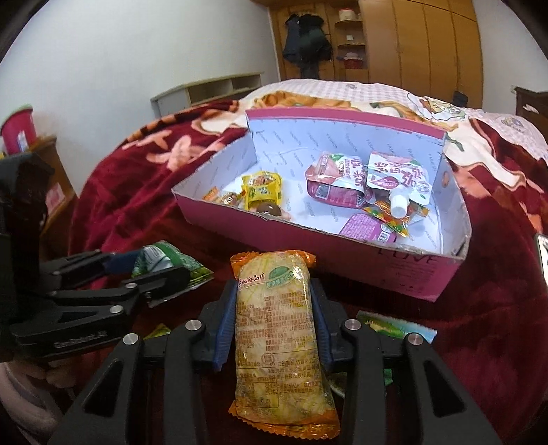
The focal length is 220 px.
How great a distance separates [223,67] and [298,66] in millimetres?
1438

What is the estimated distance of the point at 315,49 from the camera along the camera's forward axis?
2.287 m

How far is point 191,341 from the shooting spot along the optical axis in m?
0.065

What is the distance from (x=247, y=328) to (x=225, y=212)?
0.110 meters

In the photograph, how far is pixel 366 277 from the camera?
0.145 metres

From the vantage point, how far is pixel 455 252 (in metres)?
0.102

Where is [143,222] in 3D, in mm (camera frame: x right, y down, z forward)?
(-174, -1, 250)

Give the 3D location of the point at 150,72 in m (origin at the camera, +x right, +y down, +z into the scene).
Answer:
(-0.953, -1.181, 1.154)

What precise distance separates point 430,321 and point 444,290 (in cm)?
3.3

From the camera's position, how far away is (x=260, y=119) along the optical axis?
11.34 inches

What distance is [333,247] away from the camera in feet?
0.461

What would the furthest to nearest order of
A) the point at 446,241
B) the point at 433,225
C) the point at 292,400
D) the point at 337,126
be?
the point at 337,126 → the point at 433,225 → the point at 446,241 → the point at 292,400

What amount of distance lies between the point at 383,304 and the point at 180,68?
2.090 m

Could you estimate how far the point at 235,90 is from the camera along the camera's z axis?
1.672 m

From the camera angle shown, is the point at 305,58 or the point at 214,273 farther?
the point at 305,58

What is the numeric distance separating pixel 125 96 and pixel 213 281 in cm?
164.6

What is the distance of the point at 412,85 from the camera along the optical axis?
1811mm

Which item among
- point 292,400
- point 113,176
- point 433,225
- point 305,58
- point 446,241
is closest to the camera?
point 292,400

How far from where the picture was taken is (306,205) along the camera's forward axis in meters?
0.235

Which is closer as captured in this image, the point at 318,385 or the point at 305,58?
the point at 318,385

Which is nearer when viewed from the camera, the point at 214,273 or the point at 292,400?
the point at 292,400

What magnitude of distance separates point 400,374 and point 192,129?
23.77 inches

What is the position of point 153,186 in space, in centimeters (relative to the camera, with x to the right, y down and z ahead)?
(-20.4, -6.3, 32.1)
